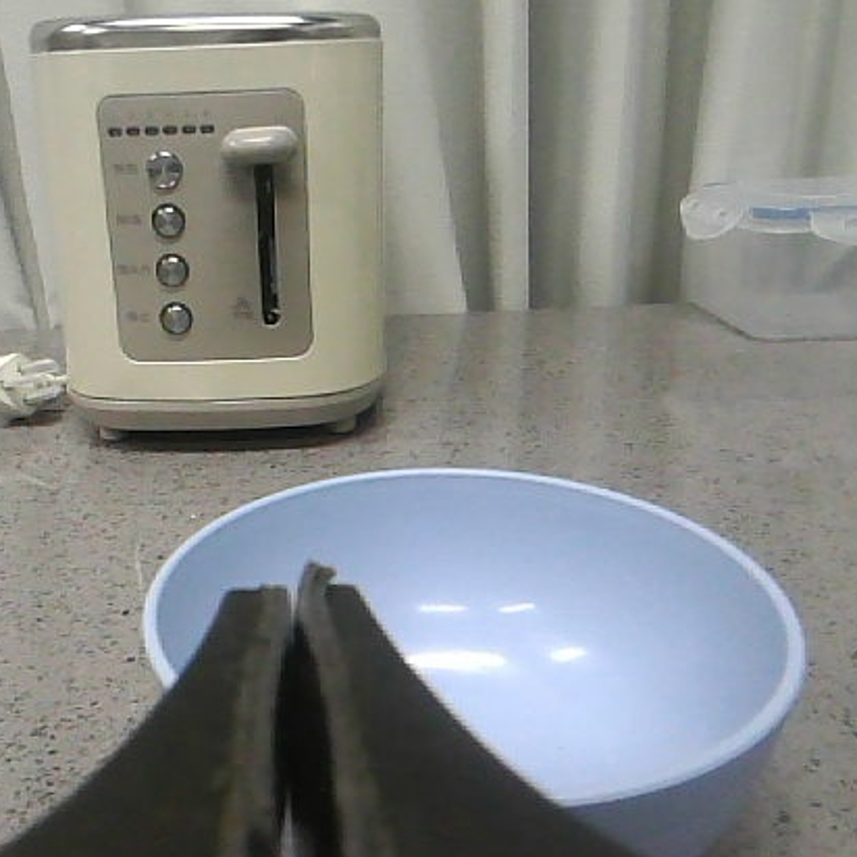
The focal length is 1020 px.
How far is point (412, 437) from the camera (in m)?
0.466
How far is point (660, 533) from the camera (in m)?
0.250
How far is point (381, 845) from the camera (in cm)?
6.6
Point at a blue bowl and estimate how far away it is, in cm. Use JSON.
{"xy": [516, 631], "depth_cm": 27.2}
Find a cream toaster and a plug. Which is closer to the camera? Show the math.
Cream toaster: at (215, 215), depth ≈ 41.7 cm
Plug: at (13, 387), depth ≈ 49.6 cm
Depths: 41.7 < 49.6
Closer: cream toaster
